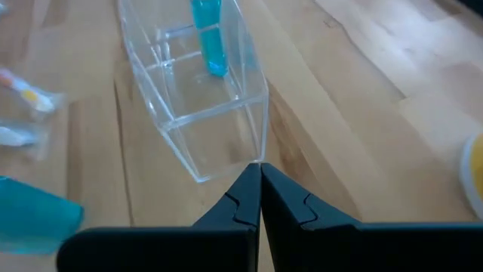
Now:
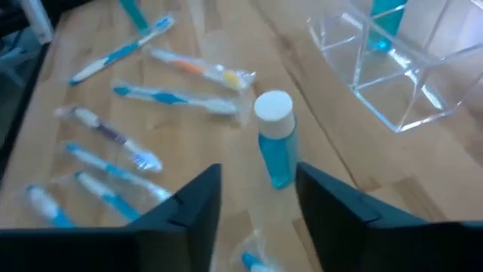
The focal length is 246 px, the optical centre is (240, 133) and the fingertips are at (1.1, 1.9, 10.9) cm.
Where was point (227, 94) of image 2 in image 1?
[26, 118]
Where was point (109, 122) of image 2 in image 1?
out of view
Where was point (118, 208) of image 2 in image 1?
out of view
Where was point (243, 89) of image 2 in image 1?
[46, 113]
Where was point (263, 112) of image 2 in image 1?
out of view
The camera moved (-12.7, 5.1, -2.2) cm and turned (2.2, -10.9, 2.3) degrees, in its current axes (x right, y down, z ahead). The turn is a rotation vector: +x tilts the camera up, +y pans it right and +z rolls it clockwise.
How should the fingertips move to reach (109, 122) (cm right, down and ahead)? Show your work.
Match in image 1: out of view, so can't triangulate
Depth ≈ 29.9 cm
Right of the camera ≈ -16.1 cm
Down from the camera ≈ -1.3 cm
Offset = (right, down, depth) - fingertips = (-16.1, -1.3, 29.9) - (1.1, 1.9, 10.9) = (-17.2, -3.2, 19.0) cm
Between the fingers? no
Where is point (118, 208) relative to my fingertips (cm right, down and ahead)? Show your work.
Match in image 1: out of view, so can't triangulate
Depth ≈ 22.5 cm
Right of the camera ≈ -11.3 cm
Down from the camera ≈ 7.0 cm
Offset = (right, down, depth) - fingertips = (-11.3, 7.0, 22.5) - (1.1, 1.9, 10.9) = (-12.4, 5.1, 11.6) cm
Between the fingers? no
